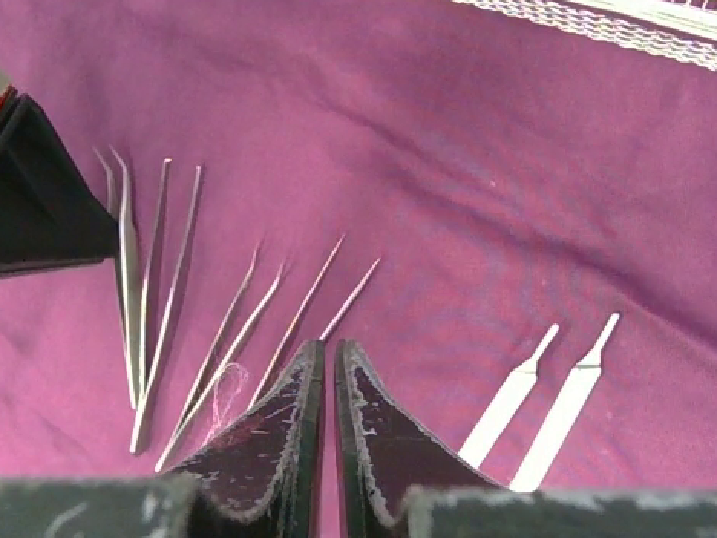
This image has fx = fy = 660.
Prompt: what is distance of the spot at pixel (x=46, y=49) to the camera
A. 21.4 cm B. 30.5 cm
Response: B.

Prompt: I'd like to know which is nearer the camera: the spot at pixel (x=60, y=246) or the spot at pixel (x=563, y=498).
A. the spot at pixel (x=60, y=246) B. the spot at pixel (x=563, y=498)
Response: B.

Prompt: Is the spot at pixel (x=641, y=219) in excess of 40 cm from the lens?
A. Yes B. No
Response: B.

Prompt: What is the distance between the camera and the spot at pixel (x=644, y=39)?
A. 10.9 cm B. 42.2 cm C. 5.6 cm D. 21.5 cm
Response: D.

